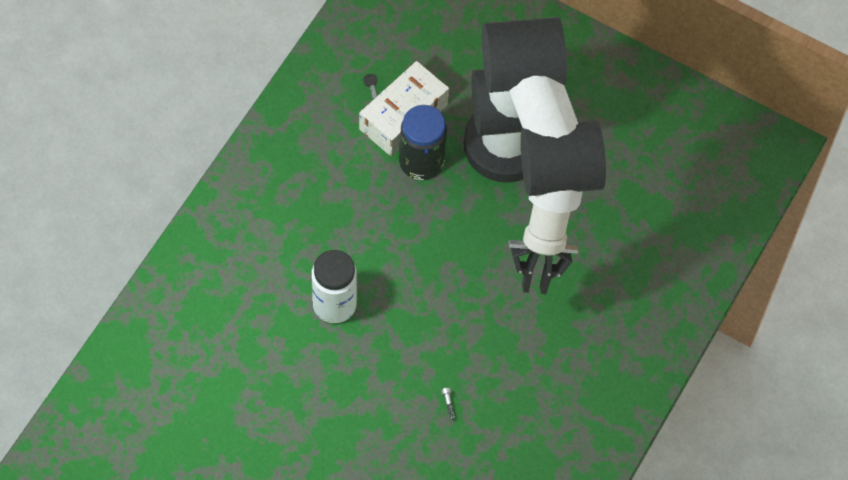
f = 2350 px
camera depth of the jar @ <334, 286> - 3.5 metres
the box @ <398, 102> z distance from camera - 3.7 metres
the point at <557, 275> / the box @ <398, 102> distance - 0.4 metres
